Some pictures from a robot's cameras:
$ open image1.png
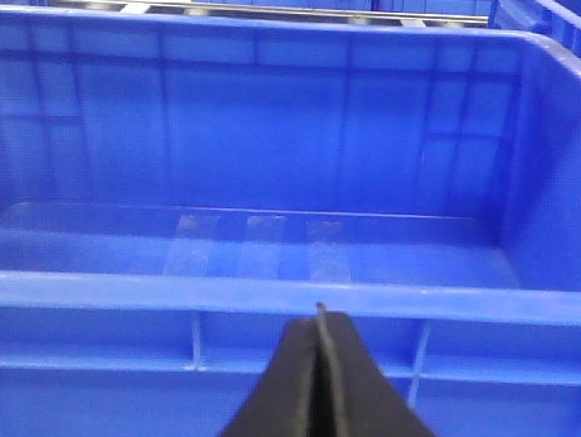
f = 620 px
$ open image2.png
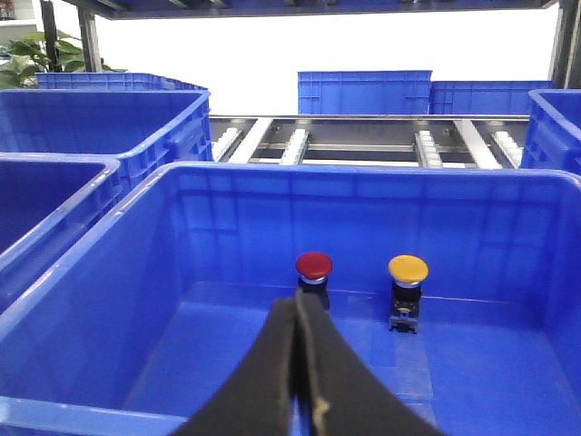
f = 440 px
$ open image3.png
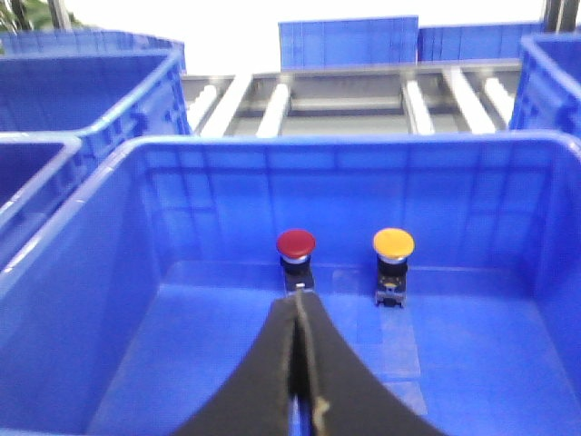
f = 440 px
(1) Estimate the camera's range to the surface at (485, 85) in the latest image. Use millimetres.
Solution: 826 mm
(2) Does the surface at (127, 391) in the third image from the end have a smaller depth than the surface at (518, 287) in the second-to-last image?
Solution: yes
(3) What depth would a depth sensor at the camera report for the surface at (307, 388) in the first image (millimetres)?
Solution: 88 mm
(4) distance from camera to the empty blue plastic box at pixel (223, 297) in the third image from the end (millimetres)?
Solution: 168 mm
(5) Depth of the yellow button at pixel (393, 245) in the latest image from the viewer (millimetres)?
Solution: 388 mm
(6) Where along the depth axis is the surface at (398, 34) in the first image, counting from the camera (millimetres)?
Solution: 400 mm
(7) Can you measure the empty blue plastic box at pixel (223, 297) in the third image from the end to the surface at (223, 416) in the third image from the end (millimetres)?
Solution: 47 mm
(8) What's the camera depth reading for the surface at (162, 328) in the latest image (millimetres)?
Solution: 413 mm
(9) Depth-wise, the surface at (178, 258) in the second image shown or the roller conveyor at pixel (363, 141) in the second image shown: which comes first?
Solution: the surface at (178, 258) in the second image shown
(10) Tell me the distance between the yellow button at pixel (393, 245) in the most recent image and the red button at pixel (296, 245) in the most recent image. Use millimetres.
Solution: 85 mm
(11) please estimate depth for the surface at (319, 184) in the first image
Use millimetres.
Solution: 454 mm
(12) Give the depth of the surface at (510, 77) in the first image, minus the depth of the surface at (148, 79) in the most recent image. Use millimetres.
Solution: -123 mm
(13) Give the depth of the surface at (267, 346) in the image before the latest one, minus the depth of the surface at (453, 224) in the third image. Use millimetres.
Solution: -333 mm
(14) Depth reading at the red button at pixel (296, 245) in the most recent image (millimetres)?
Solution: 397 mm
